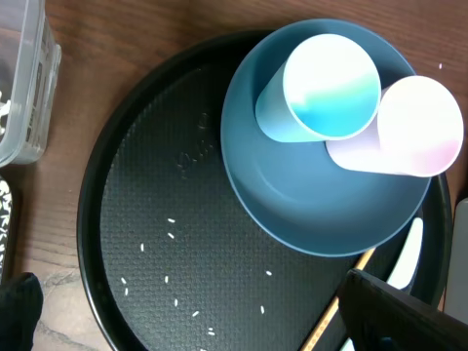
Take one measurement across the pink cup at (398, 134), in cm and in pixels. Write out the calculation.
Physical span ≈ 6.4 cm
Edge pixels: (378, 111), (435, 175)
Apparent span = √((435 - 378)² + (175 - 111)²) = 86 px
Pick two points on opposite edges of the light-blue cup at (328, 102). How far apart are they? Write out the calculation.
Physical span ≈ 7.3 cm
Edge pixels: (282, 66), (363, 129)
Apparent span = √((363 - 282)² + (129 - 66)²) = 103 px
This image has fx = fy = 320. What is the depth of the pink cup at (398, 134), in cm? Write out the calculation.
Distance from the camera = focal length × physical span / apparent span = 320 × 6.4 / 86 = 23.8 cm
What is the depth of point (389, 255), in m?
0.322
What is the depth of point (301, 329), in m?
0.302
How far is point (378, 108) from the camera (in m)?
0.227
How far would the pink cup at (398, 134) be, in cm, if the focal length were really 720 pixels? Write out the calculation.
Distance from the camera = focal length × physical span / apparent span = 720 × 6.4 / 86 = 53.6 cm
